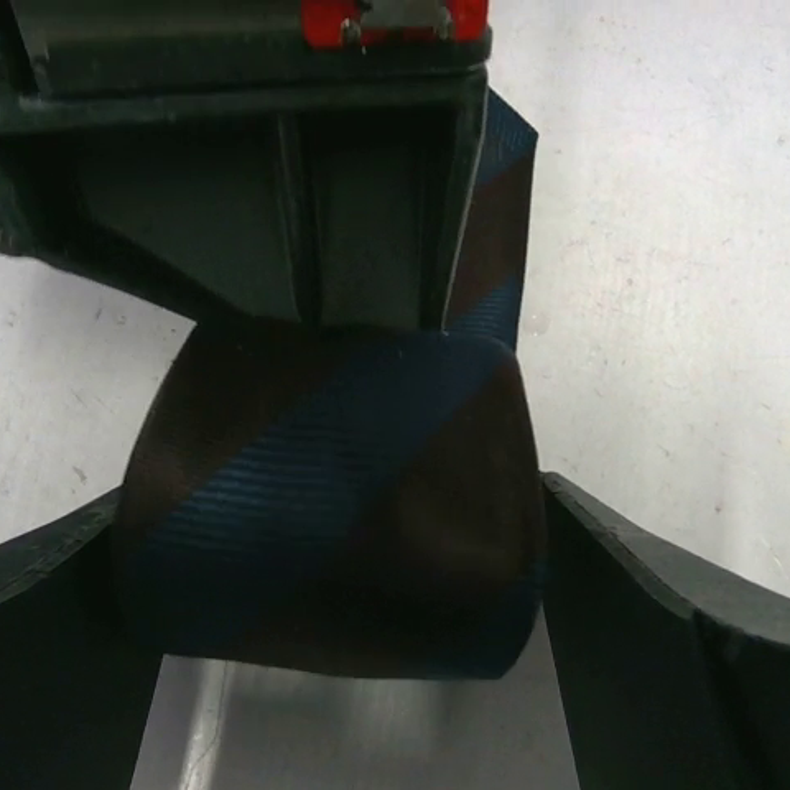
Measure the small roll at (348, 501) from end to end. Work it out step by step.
Real size: about 5.7 cm
Edges: (126, 486), (541, 514)
Size in the image = sqrt((541 - 126)^2 + (514 - 486)^2) = 416 px
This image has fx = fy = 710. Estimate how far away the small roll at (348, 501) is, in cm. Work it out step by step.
Distance from the camera = focal length * real size / size in the image = 710 * 5.7 / 416 = 9.7 cm
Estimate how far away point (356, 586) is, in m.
0.095
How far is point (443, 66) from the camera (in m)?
0.078
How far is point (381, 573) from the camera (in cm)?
9.4
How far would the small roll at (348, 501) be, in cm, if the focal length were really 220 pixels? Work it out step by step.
Distance from the camera = focal length * real size / size in the image = 220 * 5.7 / 416 = 3.0 cm
